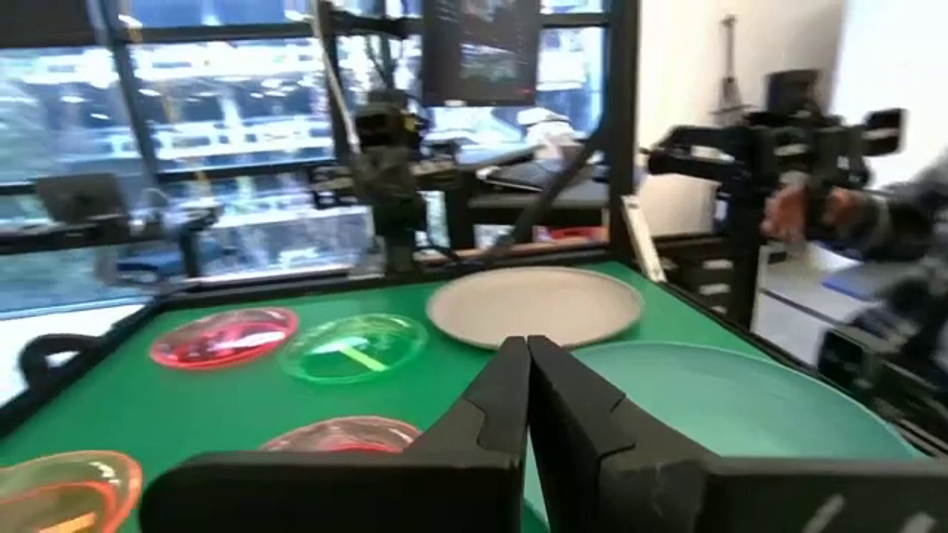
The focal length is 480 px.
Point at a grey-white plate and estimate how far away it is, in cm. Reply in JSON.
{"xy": [568, 304], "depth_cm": 60.8}
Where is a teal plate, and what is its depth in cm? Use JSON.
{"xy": [748, 407], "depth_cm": 38.4}
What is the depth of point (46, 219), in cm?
172.8
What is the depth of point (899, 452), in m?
0.294
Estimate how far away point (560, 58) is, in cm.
283.8
